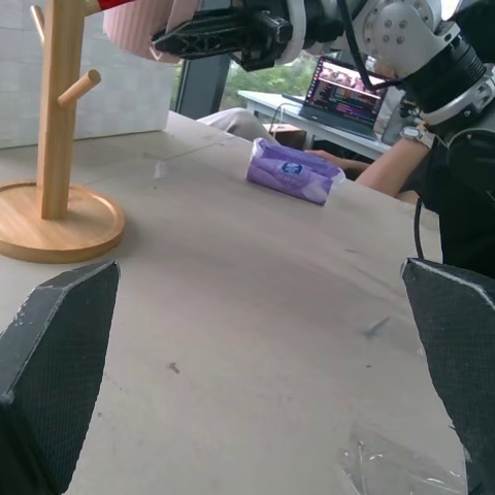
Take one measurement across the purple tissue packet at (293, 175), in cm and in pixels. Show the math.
Physical size ≈ 6.1 cm
Opposite edges: (288, 193), (302, 152)
Size in pixels = √((302 - 288)² + (193 - 152)²) = 43 px
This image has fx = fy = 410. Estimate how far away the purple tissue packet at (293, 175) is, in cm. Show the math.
Depth = focal length · physical size / size in pixels = 410 · 6.1 / 43 = 58.2 cm
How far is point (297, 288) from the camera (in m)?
0.367
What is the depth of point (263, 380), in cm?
26.1
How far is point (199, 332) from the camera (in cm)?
28.6
